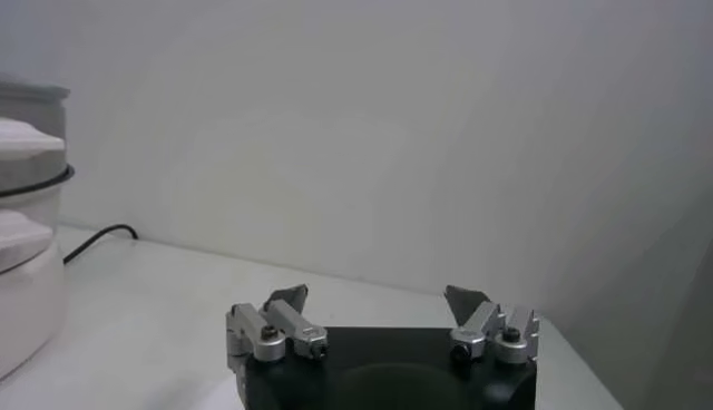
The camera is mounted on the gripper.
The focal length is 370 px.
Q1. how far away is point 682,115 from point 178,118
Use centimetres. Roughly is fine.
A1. 68 centimetres

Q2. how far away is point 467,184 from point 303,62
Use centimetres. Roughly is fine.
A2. 28 centimetres

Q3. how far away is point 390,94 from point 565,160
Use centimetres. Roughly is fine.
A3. 25 centimetres

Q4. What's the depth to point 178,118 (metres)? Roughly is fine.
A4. 0.54 metres

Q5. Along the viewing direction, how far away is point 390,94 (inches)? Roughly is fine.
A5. 19 inches

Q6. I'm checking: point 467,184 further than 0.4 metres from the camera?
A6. Yes

